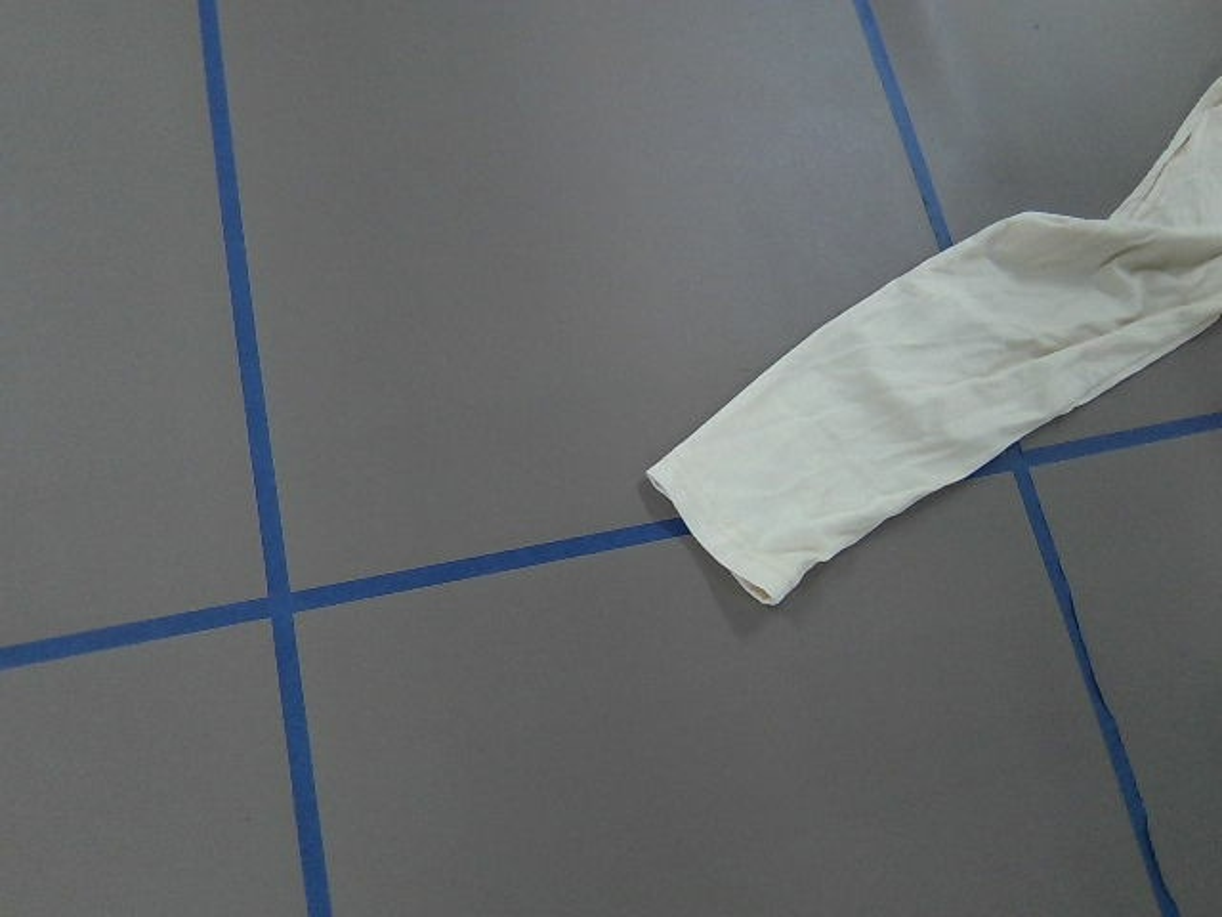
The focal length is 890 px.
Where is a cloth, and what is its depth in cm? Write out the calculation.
Pixel: (1020, 323)
Edge pixels: (924, 263), (1030, 428)
Span in pixels = √((1030 − 924)² + (428 − 263)²) = 196 px
Actual span ≈ 11.3 cm
Depth = focal length × actual span / span in pixels = 890 × 11.3 / 196 = 51.3 cm
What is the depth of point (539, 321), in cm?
47.9
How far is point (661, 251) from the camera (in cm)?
50.2
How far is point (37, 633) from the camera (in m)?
0.403
